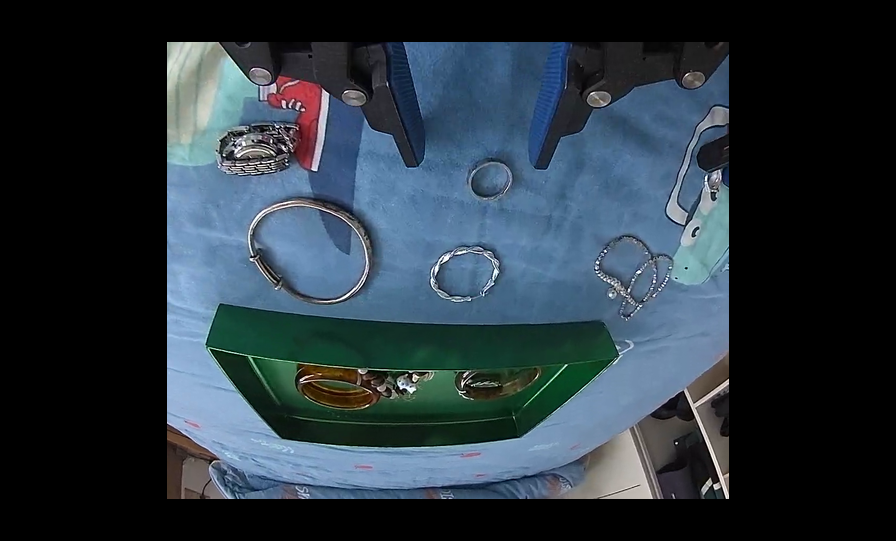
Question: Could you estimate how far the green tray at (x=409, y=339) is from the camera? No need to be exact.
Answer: 20 centimeters

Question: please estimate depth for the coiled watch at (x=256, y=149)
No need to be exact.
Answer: 11 centimeters

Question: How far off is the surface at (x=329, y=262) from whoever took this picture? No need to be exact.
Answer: 17 centimeters

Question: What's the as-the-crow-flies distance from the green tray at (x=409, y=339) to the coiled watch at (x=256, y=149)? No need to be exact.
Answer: 14 centimeters

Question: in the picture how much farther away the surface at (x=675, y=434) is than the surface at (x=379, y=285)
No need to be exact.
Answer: 101 centimeters

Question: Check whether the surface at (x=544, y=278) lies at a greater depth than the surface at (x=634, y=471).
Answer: Nope

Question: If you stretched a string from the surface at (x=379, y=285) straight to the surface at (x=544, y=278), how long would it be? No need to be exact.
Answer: 10 centimeters

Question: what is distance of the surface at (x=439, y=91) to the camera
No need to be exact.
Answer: 11 centimeters

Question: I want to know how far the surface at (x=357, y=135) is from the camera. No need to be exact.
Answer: 12 centimeters

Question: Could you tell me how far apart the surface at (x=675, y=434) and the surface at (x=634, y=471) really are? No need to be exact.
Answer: 31 centimeters

